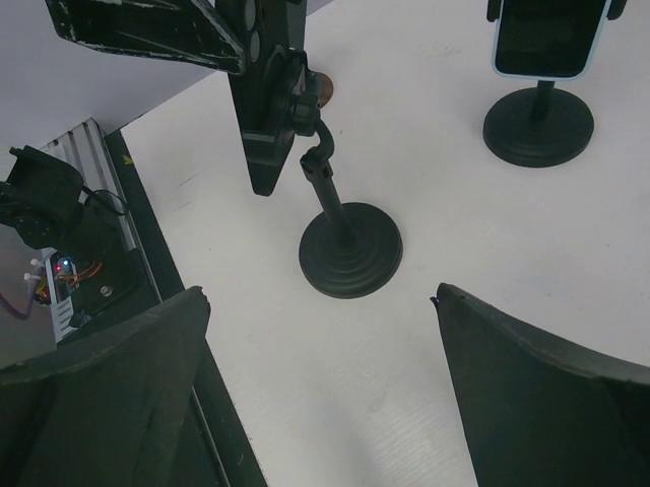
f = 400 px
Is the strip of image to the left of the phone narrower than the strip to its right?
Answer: no
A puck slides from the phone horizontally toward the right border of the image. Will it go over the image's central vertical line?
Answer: no
